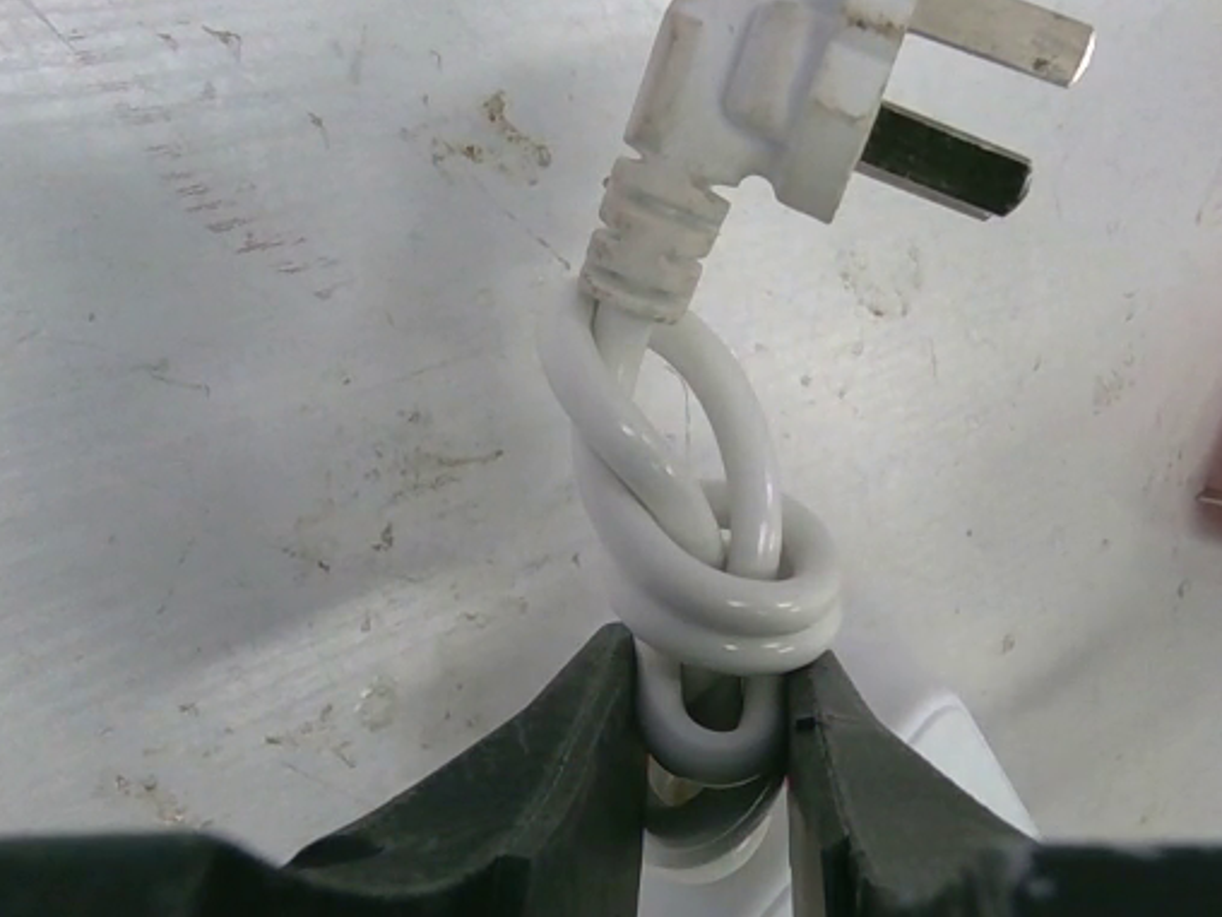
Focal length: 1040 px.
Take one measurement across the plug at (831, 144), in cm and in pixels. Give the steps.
Actual size: about 4.1 cm
Endpoints: (646, 75), (1009, 211)
Size in pixels = sqrt((1009 - 646)^2 + (211 - 75)^2) = 388 px
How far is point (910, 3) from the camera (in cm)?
9.9
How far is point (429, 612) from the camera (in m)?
0.199
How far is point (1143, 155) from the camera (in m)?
0.273
